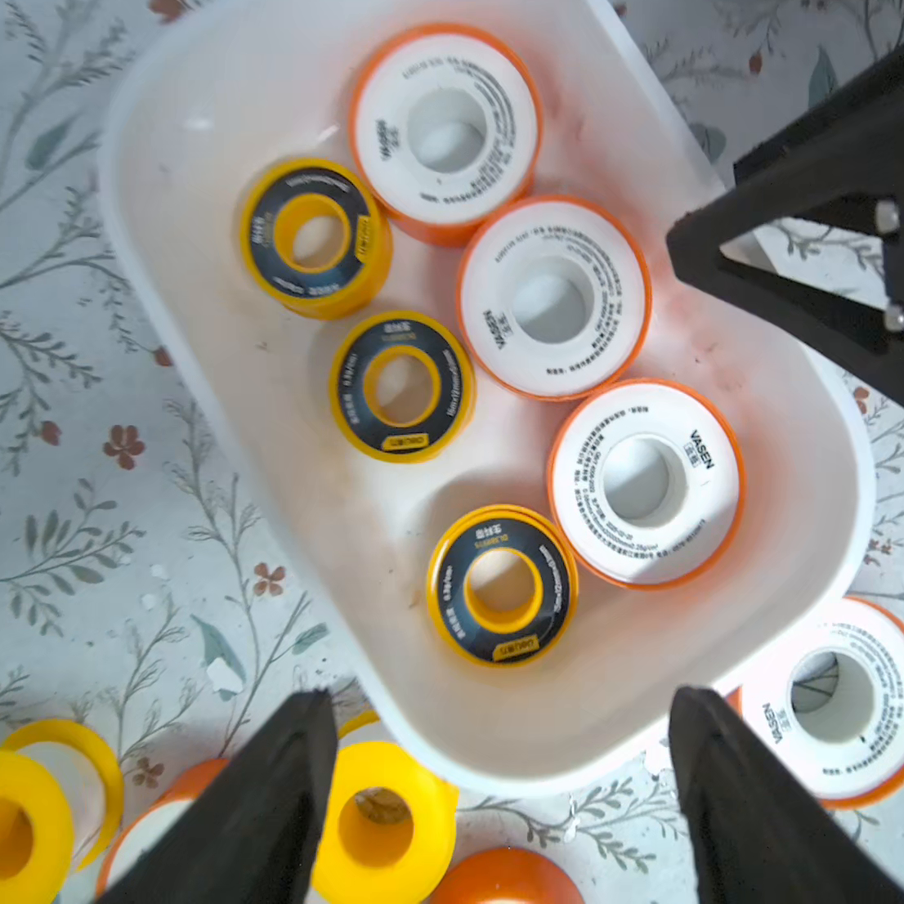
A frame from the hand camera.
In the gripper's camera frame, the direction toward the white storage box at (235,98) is up.
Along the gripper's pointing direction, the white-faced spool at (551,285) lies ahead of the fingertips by 146 mm.
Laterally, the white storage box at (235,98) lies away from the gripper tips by 98 mm to the left.
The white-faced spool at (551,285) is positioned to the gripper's right.
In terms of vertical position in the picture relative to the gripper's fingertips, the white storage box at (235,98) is further up.
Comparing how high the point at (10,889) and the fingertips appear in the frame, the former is lower.
